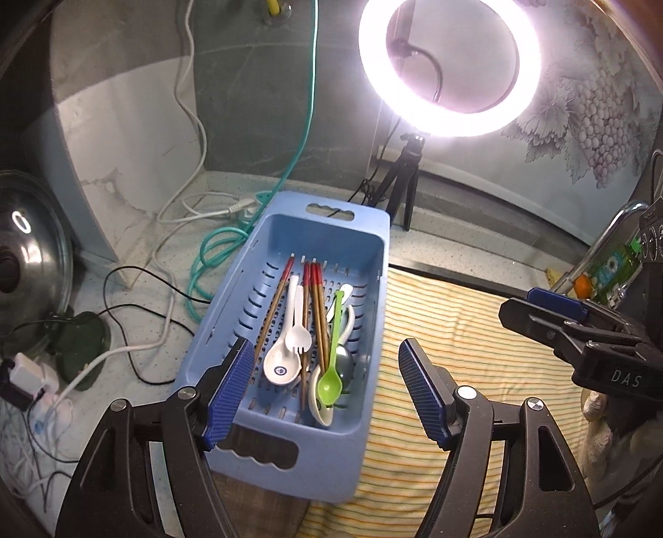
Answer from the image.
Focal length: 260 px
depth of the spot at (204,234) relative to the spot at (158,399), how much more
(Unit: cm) 19.0 cm
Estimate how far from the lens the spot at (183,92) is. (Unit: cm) 32.0 cm
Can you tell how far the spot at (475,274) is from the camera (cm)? 44.4 cm
